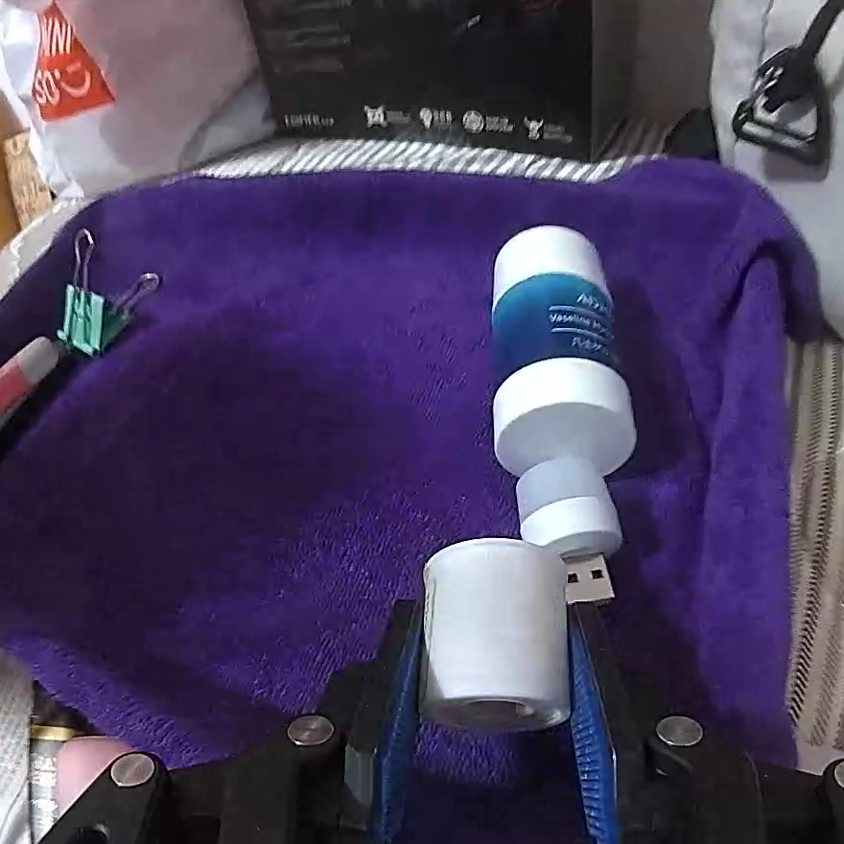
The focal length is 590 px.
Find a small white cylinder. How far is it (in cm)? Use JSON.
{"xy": [494, 632], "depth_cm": 10.1}
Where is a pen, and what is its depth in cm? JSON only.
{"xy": [19, 373], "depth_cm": 15.6}
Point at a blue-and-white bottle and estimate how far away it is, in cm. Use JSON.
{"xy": [561, 354], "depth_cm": 14.2}
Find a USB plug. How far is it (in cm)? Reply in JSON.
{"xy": [592, 584], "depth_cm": 13.2}
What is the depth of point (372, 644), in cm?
13.9
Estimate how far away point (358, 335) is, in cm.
20.1
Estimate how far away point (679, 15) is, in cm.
24.8
